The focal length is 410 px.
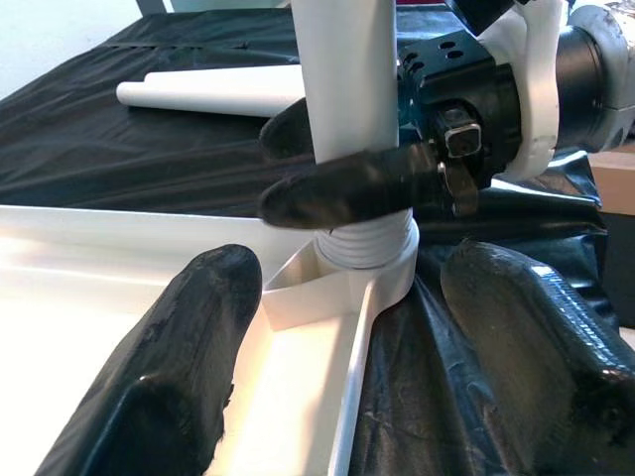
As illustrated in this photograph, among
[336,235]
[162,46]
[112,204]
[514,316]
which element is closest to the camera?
[514,316]

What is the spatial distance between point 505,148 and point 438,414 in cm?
10.2

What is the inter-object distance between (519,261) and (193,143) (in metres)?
0.299

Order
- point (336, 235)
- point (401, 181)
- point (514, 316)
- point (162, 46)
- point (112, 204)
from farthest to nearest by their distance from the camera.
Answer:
point (162, 46) → point (112, 204) → point (336, 235) → point (401, 181) → point (514, 316)

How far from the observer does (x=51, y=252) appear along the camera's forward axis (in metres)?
0.243

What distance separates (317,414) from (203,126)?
0.894 feet

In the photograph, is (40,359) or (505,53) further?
(40,359)

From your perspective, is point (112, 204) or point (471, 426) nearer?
point (471, 426)

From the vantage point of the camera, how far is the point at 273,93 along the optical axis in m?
0.328

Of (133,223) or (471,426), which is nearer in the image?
(471,426)

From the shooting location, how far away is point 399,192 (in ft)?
0.459

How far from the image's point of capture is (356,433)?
15.0 cm

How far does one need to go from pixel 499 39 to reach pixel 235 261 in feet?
0.402

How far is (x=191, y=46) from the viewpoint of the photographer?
52.2 centimetres

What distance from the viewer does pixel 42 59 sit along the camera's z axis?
1.935 ft

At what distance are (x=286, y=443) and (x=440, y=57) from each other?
15.3 centimetres

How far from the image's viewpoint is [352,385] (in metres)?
0.143

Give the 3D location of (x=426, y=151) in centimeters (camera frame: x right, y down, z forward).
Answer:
(3.6, -3.0, 14.0)

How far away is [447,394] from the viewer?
0.156 meters

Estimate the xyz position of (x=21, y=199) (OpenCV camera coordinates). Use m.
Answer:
(-0.227, -0.029, 0.300)

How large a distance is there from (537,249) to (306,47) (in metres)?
0.164

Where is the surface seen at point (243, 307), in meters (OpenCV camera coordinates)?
(-0.017, 0.015, 0.086)

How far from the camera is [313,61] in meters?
0.128
